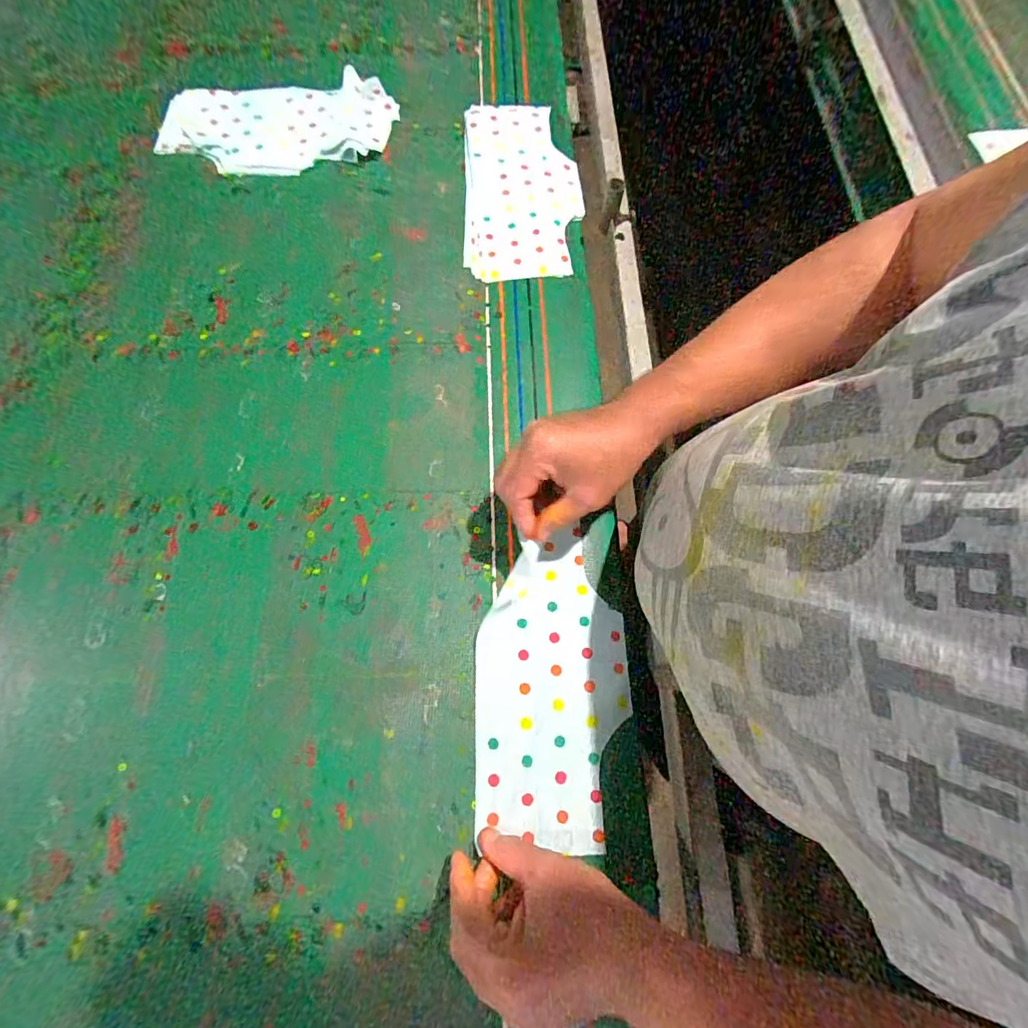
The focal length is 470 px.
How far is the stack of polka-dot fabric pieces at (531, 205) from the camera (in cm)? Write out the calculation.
Opposite edges: (523, 105), (523, 279)
Physical size ~ 21.6 cm
Size in pixels = 279 - 105 = 174 px
Depth = focal length * physical size / size in pixels = 470 * 21.6 / 174 = 58.3 cm
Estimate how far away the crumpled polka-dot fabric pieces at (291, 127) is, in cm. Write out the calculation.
Opposite edges: (154, 145), (399, 109)
Physical size ~ 32.8 cm
Size in pixels = sqrt((399 - 154)**2 + (145 - 109)**2) = 248 px
Depth = focal length * physical size / size in pixels = 470 * 32.8 / 248 = 62.2 cm
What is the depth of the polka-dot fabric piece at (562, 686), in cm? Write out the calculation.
Opposite edges: (567, 531), (564, 854)
Physical size ~ 28.5 cm
Size in pixels = sqrt((567 - 564)**2 + (854 - 531)**2) = 323 px
Depth = focal length * physical size / size in pixels = 470 * 28.5 / 323 = 41.5 cm
